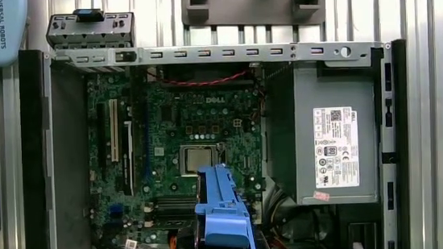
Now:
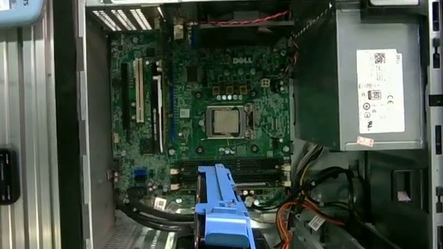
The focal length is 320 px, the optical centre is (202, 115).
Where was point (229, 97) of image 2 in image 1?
[202, 136]
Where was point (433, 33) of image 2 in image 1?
[386, 93]
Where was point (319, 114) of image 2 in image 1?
[283, 161]
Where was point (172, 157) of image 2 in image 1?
[147, 194]
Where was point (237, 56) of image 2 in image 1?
[210, 95]
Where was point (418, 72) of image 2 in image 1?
[372, 128]
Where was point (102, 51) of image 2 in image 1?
[77, 93]
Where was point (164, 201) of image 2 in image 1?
[135, 242]
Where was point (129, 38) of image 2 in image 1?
[105, 78]
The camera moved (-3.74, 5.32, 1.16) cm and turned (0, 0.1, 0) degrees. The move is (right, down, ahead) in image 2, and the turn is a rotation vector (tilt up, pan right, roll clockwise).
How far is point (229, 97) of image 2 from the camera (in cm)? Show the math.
In image 1: (202, 136)
Lens distortion: small
Corrected for the turn = (202, 136) rotated by (0, -0.1, 0) degrees = (201, 136)
Shift in y = 136 - 97 = 39 px
Pixels from centre = 136 - 115 = 21 px
Depth = (focal length * move down - pixels from centre * move ahead) / shift = (320 * 5.32 - 21 * 1.16) / 39 = (1702.4 - 24.36) / 39 = 1678.04 / 39 = 43.0 cm
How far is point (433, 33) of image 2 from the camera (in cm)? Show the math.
In image 1: (386, 93)
Lens distortion: small
Corrected for the turn = (386, 93) rotated by (0, -0.1, 0) degrees = (385, 93)
Shift in y = 93 - 33 = 60 px
Pixels from centre = 93 - 115 = -22 px
Depth = (focal length * move down - pixels from centre * move ahead) / shift = (320 * 5.32 - (-22) * 1.16) / 60 = (1702.4 - (-25.52)) / 60 = 1727.92 / 60 = 28.8 cm
